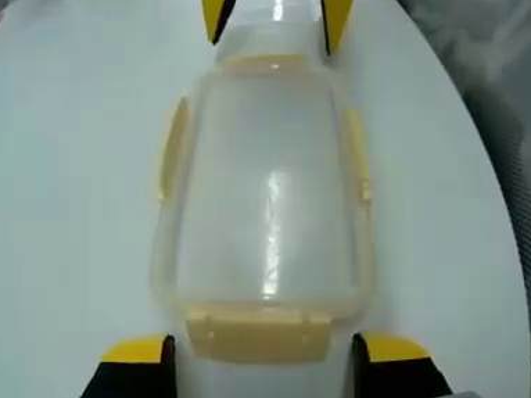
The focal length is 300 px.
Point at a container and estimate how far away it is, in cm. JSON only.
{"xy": [265, 264], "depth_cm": 14.4}
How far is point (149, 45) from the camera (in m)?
0.25
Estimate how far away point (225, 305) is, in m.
0.14
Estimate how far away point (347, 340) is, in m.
0.12
